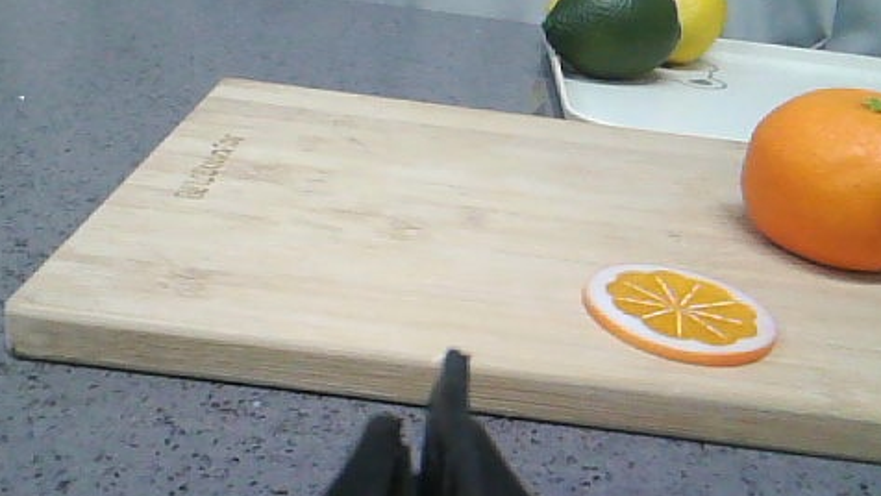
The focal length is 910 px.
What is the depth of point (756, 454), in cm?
25.3
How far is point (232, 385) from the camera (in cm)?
25.4
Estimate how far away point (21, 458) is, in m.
0.219
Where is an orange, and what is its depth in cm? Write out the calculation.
Pixel: (852, 180)
Edges: (831, 266), (875, 91)
Apparent size = √((875 - 831)² + (266 - 91)²) = 180 px
Physical size ≈ 6.5 cm
Depth = focal length × physical size / apparent size = 910 × 6.5 / 180 = 32.9 cm
